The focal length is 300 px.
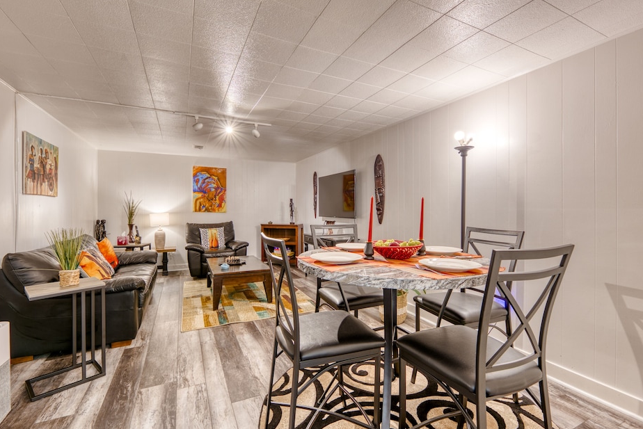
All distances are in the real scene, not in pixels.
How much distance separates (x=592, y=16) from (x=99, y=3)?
2.67 m

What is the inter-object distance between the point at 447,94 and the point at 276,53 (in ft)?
5.44

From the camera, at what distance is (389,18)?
169cm

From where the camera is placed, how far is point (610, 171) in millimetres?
1858

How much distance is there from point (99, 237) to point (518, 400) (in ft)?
20.4

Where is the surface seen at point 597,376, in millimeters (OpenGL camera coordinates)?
(1798, -1054, -1919)

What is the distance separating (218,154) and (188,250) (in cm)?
206

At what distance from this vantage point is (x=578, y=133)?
2010 mm

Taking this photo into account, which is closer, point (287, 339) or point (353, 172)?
point (287, 339)

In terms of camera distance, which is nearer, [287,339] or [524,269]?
[287,339]

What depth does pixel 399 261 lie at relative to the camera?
1.57m

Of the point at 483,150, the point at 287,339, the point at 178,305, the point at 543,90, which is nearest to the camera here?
the point at 287,339

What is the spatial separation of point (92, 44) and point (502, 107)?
3108 mm

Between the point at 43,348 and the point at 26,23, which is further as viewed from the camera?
the point at 43,348

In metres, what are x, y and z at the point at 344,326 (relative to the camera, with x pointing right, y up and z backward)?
(0.12, -0.56, -1.51)

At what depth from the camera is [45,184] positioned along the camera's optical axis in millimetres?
3307

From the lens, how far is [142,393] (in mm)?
1933

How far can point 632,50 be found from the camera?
1761 mm

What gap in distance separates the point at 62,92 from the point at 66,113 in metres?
0.82

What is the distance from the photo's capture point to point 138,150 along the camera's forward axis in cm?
567

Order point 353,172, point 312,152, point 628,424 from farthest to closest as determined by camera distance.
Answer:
point 312,152 → point 353,172 → point 628,424

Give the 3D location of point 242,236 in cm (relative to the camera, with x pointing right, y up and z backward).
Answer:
(-176, -48, -670)

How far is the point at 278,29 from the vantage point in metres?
1.81
